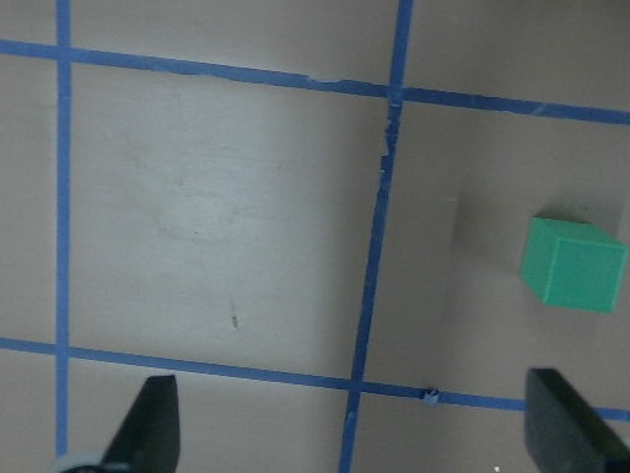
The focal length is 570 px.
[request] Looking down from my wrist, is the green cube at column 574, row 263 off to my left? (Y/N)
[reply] N.
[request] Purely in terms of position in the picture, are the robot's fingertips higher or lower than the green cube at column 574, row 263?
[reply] The robot's fingertips are lower in the picture.
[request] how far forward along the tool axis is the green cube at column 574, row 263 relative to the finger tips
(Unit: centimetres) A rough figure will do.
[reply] 22 cm along the approach axis.
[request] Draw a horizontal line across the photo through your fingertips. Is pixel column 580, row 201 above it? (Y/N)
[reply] Y.
